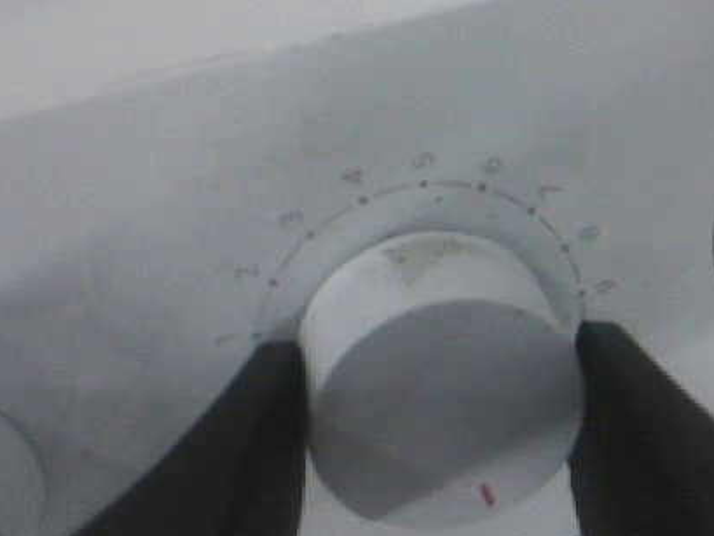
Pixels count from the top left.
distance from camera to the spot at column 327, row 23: 11 centimeters
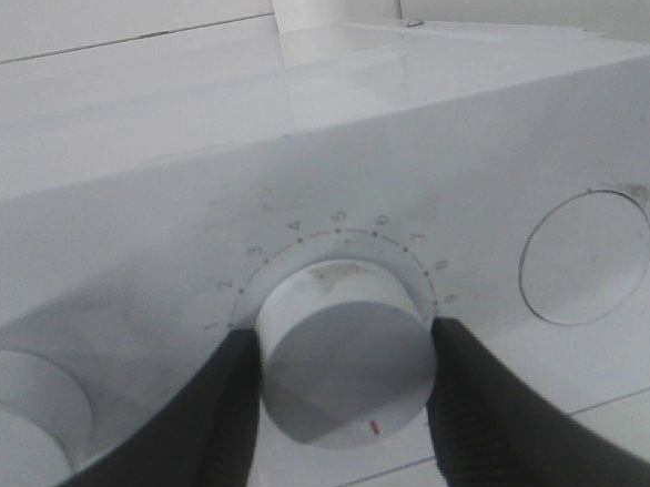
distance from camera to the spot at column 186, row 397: 9 centimeters
